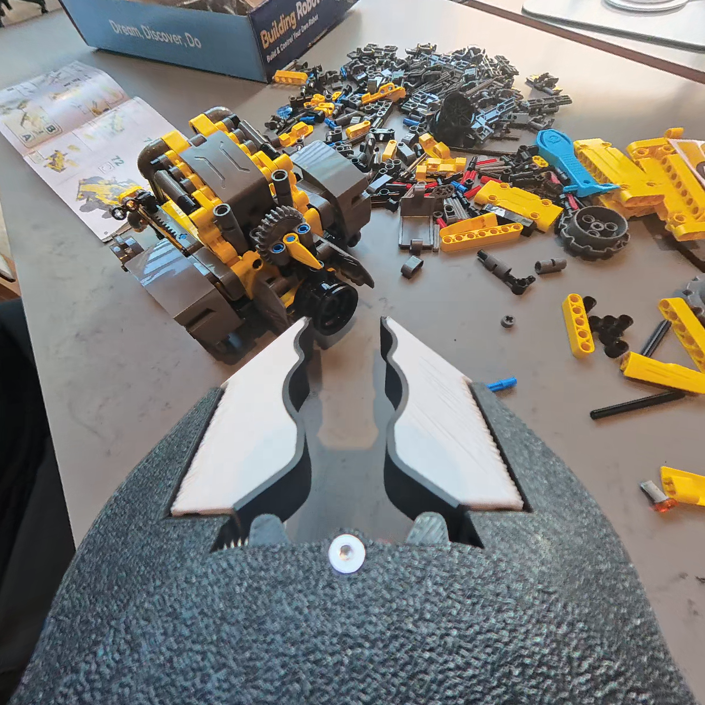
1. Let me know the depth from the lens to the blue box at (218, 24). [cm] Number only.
32.5
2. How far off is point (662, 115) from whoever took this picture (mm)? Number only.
271
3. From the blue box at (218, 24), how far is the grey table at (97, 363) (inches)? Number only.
14.6
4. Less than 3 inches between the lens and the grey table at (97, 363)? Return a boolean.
false
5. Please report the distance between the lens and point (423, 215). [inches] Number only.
9.2
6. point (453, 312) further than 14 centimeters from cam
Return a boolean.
true
